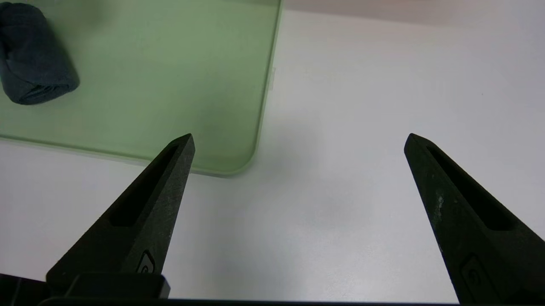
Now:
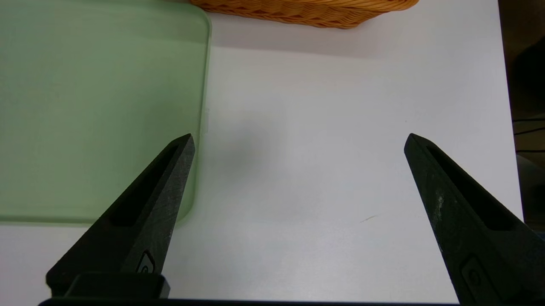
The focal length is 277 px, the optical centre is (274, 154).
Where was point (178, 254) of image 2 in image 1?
[234, 202]
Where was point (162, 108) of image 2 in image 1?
[231, 65]
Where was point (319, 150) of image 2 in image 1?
[383, 116]
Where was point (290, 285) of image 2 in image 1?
[342, 247]
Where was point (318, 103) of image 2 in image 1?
[385, 70]
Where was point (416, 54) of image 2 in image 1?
[501, 24]
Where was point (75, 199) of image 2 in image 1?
[149, 141]
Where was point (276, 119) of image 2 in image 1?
[341, 82]
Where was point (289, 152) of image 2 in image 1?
[351, 116]
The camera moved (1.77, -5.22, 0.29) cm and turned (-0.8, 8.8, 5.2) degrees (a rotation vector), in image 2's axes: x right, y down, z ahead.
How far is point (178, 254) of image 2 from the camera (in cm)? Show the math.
Same point in image 1: (234, 202)
Lens distortion: small
Without the rotation = (234, 202) rotated by (0.8, -8.8, -5.2) degrees = (194, 205)
Shift in y = 205 - 254 = -49 px
Pixels from centre = 205 - 154 = 51 px
Depth = (focal length * move down - pixels from centre * move ahead) / shift = (277 * (-5.22) - 51 * 0.29) / (-49) = (-1445.94 - 14.79) / (-49) = -1460.73 / (-49) = 29.8 cm
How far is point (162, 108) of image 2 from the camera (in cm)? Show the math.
Same point in image 1: (231, 65)
Lens distortion: small
Without the rotation = (231, 65) rotated by (0.8, -8.8, -5.2) degrees = (177, 64)
Shift in y = 64 - 108 = -44 px
Pixels from centre = 64 - 154 = -90 px
Depth = (focal length * move down - pixels from centre * move ahead) / shift = (277 * (-5.22) - (-90) * 0.29) / (-44) = (-1445.94 - (-26.1)) / (-44) = -1419.84 / (-44) = 32.3 cm
